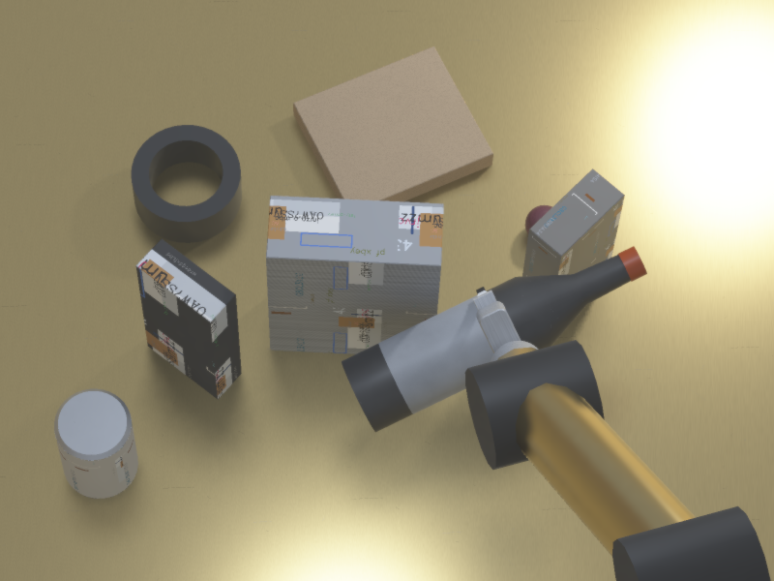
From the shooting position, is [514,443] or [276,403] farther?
[276,403]

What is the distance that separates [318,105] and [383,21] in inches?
5.46

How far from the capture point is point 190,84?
289.7 centimetres

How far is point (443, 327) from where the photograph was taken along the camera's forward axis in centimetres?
260.1

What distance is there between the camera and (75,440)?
102.50 inches

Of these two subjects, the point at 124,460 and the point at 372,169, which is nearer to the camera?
the point at 124,460

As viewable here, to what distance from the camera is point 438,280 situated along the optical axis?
8.536 ft

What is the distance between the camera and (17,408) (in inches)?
107.69

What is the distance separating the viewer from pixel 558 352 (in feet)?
7.617

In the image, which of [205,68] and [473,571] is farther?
[205,68]

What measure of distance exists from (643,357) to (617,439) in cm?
55.7

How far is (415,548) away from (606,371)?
272mm

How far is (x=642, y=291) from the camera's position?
280.4 cm

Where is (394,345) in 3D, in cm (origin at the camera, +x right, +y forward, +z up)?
(0.7, 260.9, -5.2)

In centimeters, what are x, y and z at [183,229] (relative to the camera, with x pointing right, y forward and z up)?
(-20.8, 279.1, 6.2)

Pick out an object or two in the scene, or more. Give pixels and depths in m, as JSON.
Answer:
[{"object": "can", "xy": [96, 443], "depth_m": 2.602}]

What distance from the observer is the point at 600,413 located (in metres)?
2.307

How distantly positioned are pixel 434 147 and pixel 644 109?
23.4cm
